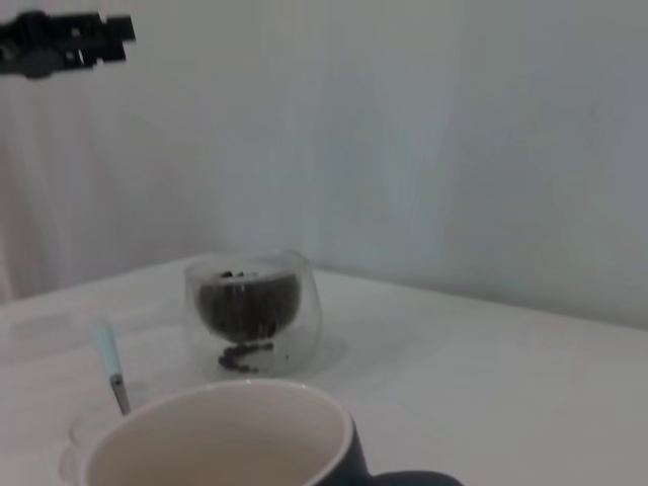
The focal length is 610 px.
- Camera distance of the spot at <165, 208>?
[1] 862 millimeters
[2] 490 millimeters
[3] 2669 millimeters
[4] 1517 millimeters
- 1
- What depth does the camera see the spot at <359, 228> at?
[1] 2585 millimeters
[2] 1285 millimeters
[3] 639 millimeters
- 3
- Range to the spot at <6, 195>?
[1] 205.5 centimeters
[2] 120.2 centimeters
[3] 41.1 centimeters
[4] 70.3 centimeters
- 2
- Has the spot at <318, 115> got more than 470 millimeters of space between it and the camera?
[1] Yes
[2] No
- 1
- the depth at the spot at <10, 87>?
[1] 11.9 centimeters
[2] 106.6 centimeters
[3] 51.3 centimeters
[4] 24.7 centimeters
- 2
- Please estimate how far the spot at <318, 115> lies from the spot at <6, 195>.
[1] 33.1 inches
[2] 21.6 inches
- 1
